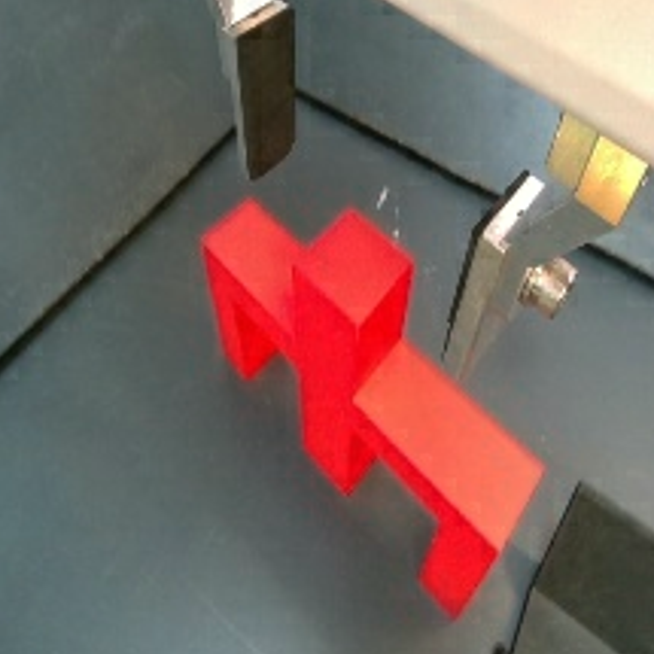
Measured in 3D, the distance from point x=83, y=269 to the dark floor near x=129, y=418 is 84 mm.
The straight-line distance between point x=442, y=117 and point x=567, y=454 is 184 mm.
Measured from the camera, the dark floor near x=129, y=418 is 249 mm away.
